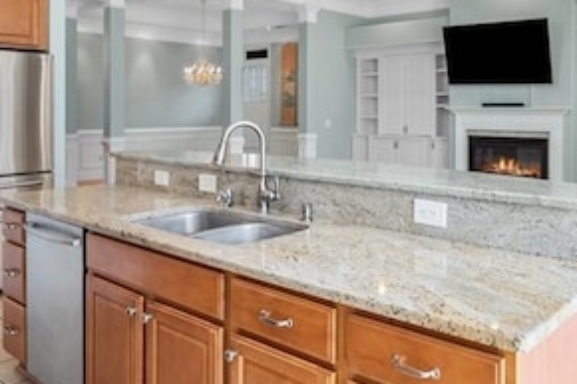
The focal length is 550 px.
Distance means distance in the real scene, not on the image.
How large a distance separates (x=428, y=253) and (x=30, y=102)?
3567 millimetres

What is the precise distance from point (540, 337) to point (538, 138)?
6064mm

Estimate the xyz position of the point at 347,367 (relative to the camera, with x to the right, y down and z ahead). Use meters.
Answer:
(0.16, 0.43, 1.44)

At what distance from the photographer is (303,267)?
1639mm

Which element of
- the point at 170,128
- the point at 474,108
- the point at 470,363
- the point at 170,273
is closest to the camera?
the point at 470,363

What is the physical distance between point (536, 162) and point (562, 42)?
4.98 feet

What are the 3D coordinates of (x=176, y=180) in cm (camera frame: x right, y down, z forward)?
(-57, -8, 307)

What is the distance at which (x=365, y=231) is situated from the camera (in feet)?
6.73

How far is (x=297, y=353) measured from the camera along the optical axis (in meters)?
1.57

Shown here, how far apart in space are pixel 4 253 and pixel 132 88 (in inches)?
309

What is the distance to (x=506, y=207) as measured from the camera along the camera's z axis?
5.60ft

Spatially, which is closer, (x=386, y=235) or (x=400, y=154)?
(x=386, y=235)

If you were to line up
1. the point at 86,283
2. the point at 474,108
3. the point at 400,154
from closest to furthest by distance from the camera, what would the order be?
the point at 86,283 < the point at 474,108 < the point at 400,154

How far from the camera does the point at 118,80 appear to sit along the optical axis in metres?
7.28

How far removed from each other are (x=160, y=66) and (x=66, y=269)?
878cm

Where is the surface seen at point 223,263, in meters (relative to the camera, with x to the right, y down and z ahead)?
(-0.18, 0.20, 1.74)

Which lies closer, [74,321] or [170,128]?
[74,321]

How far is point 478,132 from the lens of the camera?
710 cm

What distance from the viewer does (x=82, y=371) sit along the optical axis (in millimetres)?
2490

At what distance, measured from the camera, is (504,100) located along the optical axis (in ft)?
22.4

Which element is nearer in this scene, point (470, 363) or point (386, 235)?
point (470, 363)

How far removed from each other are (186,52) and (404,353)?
34.4 feet

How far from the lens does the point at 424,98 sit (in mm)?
8167
